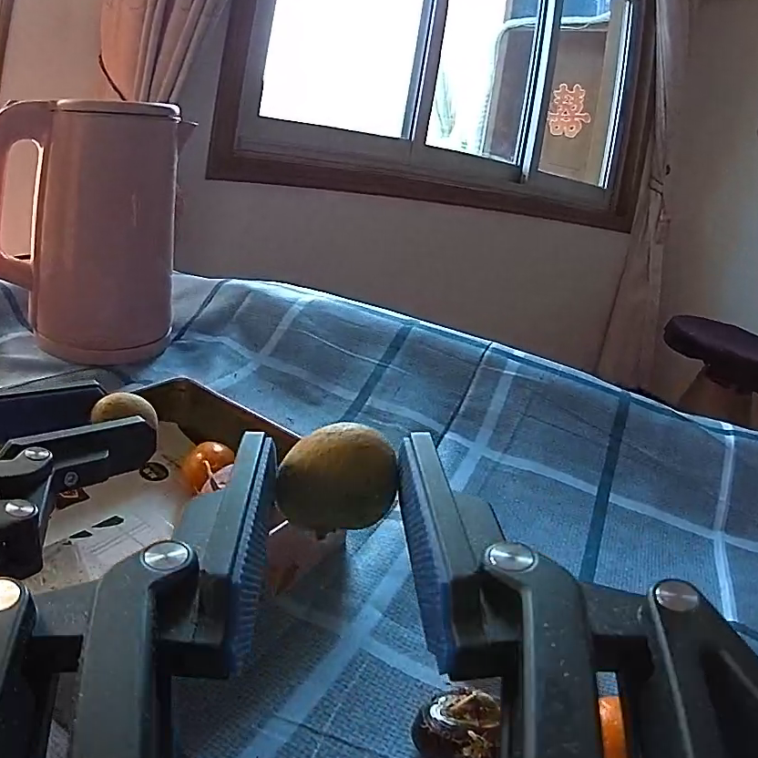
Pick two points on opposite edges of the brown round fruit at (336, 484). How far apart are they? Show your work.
Actual size: about 2.3 cm
Opposite edges: (327, 426), (343, 527)
Size in pixels = sqrt((343 - 327)^2 + (527 - 426)^2) = 102 px
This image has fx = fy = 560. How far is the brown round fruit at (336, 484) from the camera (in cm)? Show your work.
Depth = focal length * actual size / size in pixels = 560 * 2.3 / 102 = 12.6 cm
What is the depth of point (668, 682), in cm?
4.9
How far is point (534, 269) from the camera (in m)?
1.923
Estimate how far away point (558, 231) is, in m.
1.935
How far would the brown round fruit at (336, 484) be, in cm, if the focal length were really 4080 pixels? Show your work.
Depth = focal length * actual size / size in pixels = 4080 * 2.3 / 102 = 92.0 cm
